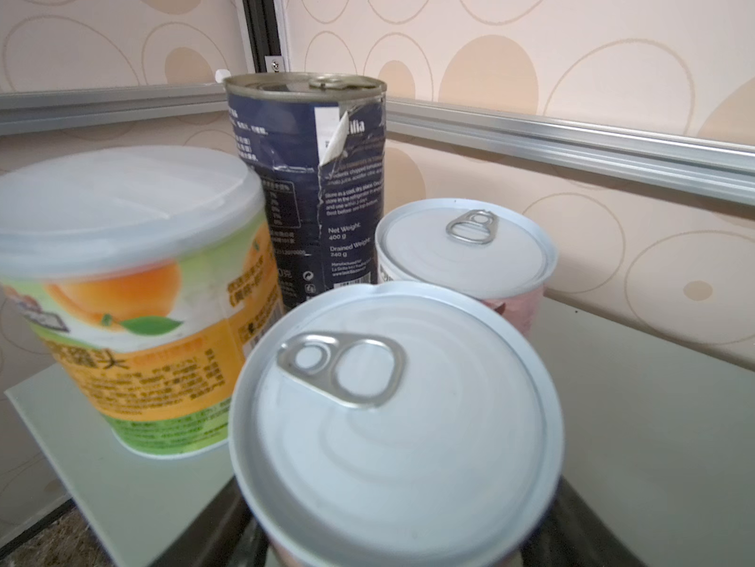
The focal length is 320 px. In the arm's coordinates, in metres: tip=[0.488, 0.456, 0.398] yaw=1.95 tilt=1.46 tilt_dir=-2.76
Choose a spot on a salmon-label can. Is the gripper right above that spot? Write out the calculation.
Salmon-label can: pixel (394, 416)
Going straight down, the gripper lands at: (392, 460)
Gap right in the image ≈ -0.001 m
Gap up in the image ≈ -0.009 m, after correcting for the viewing angle (in raw pixels, the point is above the landing spot)
Image right, in the arm's axes = (cos(yaw), sin(yaw)) = (cos(1.95), sin(1.95)) = (-0.370, 0.929)
Image up, in the arm's axes = (-sin(yaw), cos(yaw)) = (-0.929, -0.370)
Move = gap right × image right + gap up × image up = -0.001 × (-0.370, 0.929) + (-0.009) × (-0.929, -0.370) = (0.009, 0.002) m
Target = tip + move = (0.488, 0.456) + (0.009, 0.002) = (0.497, 0.458) m
Distance to move = √(0.009² + 0.002²) = 0.009 m
Lined up (within 0.02 m)? 0.009 < 0.02, so yes
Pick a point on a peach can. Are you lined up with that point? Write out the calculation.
Peach can: pixel (114, 295)
Going straight down, the gripper lands at: (392, 460)
Gap right in the image ≈ -0.072 m
Gap up in the image ≈ 0.014 m
Image right, in the arm's axes = (cos(yaw), sin(yaw)) = (cos(1.95), sin(1.95)) = (-0.370, 0.929)
Image up, in the arm's axes = (-sin(yaw), cos(yaw)) = (-0.929, -0.370)
Move = gap right × image right + gap up × image up = -0.072 × (-0.370, 0.929) + 0.014 × (-0.929, -0.370) = (0.014, -0.072) m
Target = tip + move = (0.488, 0.456) + (0.014, -0.072) = (0.502, 0.384) m
Distance to move = √(0.014² + (-0.072)²) = 0.073 m
Lined up (within 0.02 m)? 0.073 ≥ 0.02, so no
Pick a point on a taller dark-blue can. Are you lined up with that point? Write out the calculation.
Taller dark-blue can: pixel (306, 196)
Going straight down, the gripper lands at: (392, 460)
Gap right in the image ≈ -0.040 m
Gap up in the image ≈ 0.087 m
Image right, in the arm's axes = (cos(yaw), sin(yaw)) = (cos(1.95), sin(1.95)) = (-0.370, 0.929)
Image up, in the arm's axes = (-sin(yaw), cos(yaw)) = (-0.929, -0.370)
Move = gap right × image right + gap up × image up = -0.040 × (-0.370, 0.929) + 0.087 × (-0.929, -0.370) = (-0.066, -0.069) m
Target = tip + move = (0.488, 0.456) + (-0.066, -0.069) = (0.422, 0.387) m
Distance to move = √((-0.066)² + (-0.069)²) = 0.095 m
Lined up (within 0.02 m)? 0.095 ≥ 0.02, so no
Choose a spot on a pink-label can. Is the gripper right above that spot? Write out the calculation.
Pink-label can: pixel (465, 245)
Going straight down, the gripper lands at: (392, 460)
Gap right in the image ≈ 0.030 m
Gap up in the image ≈ 0.069 m
Image right, in the arm's axes = (cos(yaw), sin(yaw)) = (cos(1.95), sin(1.95)) = (-0.370, 0.929)
Image up, in the arm's axes = (-sin(yaw), cos(yaw)) = (-0.929, -0.370)
Move = gap right × image right + gap up × image up = 0.030 × (-0.370, 0.929) + 0.069 × (-0.929, -0.370) = (-0.075, 0.002) m
Target = tip + move = (0.488, 0.456) + (-0.075, 0.002) = (0.413, 0.458) m
Distance to move = √((-0.075)² + 0.002²) = 0.075 m
Lined up (within 0.02 m)? 0.075 ≥ 0.02, so no
